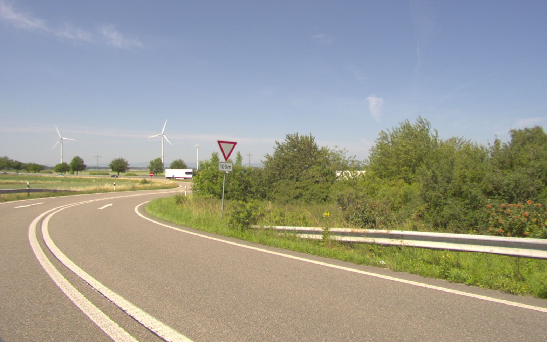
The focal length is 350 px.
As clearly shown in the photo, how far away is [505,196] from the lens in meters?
14.9

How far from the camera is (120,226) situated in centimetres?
1267

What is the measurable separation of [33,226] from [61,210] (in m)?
7.93

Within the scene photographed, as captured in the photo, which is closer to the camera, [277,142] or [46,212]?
[46,212]

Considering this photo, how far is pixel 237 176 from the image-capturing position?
110 feet

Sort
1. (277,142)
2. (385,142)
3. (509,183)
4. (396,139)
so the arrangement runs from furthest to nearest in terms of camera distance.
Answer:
(277,142) > (396,139) > (385,142) > (509,183)

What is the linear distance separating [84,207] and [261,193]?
17928mm

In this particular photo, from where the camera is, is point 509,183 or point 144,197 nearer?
point 509,183

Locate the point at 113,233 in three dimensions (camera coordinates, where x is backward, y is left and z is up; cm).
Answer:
(-1080, 494, -186)

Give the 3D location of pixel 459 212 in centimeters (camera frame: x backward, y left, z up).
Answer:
(-1509, -809, -176)

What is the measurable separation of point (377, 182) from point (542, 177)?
18.1m

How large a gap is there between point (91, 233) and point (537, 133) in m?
68.0

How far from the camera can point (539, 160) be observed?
1600 centimetres

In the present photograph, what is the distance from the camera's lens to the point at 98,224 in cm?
1318

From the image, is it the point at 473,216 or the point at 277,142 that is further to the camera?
the point at 277,142

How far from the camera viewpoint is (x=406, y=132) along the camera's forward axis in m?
35.7

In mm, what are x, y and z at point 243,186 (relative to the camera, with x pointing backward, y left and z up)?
(-34360, 2890, -1451)

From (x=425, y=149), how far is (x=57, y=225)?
31335 millimetres

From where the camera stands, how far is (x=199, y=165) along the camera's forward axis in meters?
35.4

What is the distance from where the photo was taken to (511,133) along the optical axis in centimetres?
6135

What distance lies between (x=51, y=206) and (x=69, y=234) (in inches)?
535

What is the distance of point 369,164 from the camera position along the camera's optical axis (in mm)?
37271

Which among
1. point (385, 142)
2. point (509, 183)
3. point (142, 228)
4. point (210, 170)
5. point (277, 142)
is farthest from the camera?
point (277, 142)
